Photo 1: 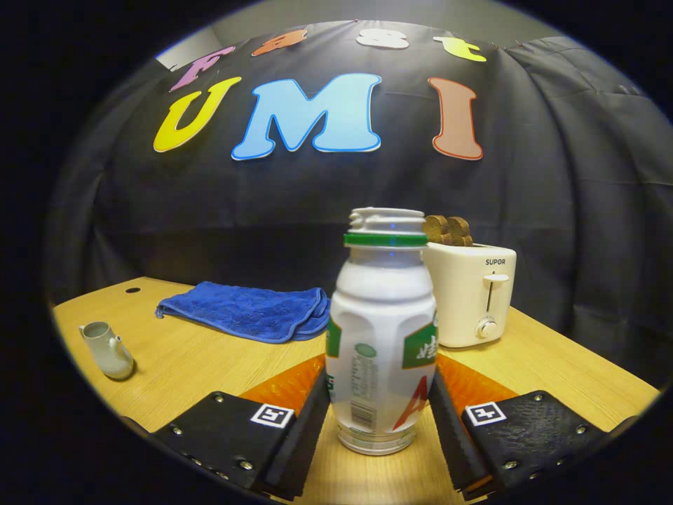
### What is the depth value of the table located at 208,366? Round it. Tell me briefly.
23 cm from the camera.

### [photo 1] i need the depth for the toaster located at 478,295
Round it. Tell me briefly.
Close to 24 cm.

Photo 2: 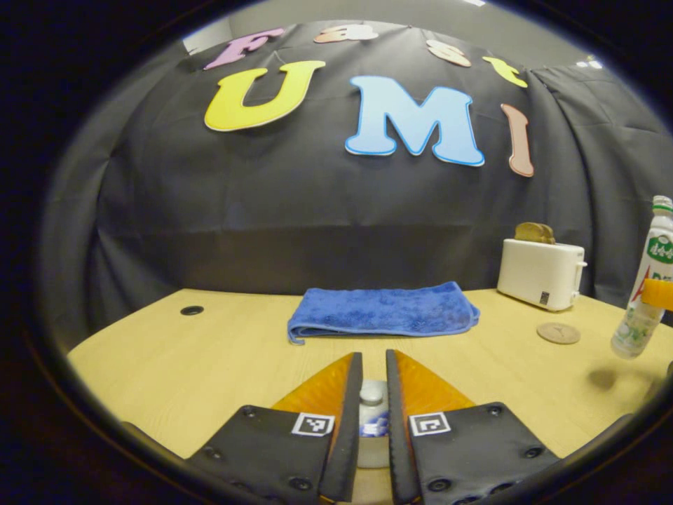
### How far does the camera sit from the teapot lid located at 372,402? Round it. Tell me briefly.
Close to 7 cm.

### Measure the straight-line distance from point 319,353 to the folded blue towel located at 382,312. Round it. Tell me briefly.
I get 14 cm.

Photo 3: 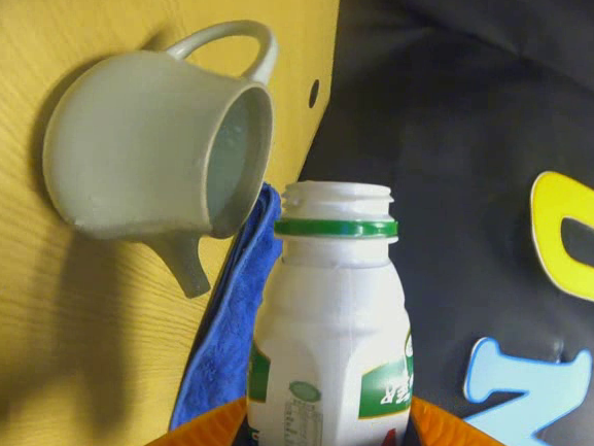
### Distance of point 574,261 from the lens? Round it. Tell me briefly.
45 cm, roughly.

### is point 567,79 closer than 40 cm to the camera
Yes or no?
no

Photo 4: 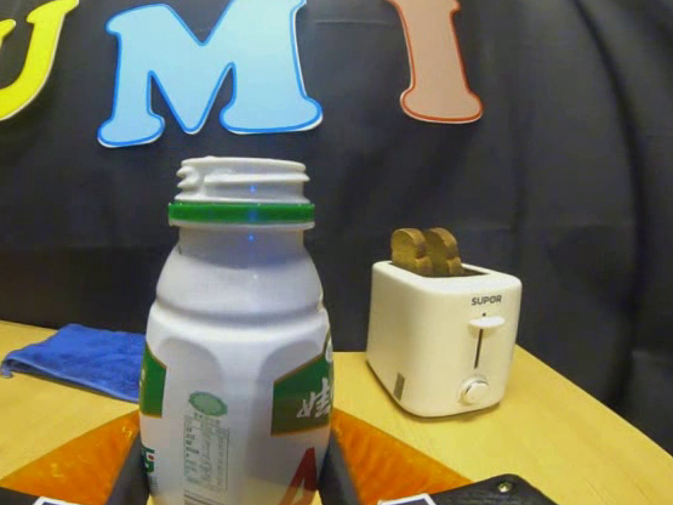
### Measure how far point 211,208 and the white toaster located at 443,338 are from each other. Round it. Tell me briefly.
~32 cm

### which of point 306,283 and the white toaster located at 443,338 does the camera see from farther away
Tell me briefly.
It's the white toaster located at 443,338.

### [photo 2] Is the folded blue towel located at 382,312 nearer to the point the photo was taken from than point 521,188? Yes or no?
yes

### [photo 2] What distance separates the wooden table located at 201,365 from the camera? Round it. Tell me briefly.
Maybe 25 cm.

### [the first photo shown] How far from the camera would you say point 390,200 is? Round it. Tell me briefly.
It's 45 cm away.

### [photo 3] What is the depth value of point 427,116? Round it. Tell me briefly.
Estimated at 59 cm.

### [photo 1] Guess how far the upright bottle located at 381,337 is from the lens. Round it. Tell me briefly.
Depth: 8 cm.

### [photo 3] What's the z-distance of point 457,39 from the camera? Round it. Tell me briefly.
Depth: 60 cm.

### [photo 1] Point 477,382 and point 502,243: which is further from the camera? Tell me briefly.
Probably point 502,243.

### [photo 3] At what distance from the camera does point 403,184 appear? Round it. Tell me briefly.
It's 54 cm away.

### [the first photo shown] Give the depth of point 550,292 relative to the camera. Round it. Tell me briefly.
It's 39 cm away.

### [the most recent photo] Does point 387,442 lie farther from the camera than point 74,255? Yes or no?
no

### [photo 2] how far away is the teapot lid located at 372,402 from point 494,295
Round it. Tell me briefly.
About 60 cm apart.

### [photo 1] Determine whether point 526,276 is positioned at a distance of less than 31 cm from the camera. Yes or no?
no

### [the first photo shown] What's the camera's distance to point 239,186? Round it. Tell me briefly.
47 cm, roughly.

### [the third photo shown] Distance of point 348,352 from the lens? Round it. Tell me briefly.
Estimated at 8 cm.

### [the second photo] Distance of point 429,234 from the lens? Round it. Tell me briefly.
Approximately 51 cm.

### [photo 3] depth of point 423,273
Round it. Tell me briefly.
47 cm, roughly.

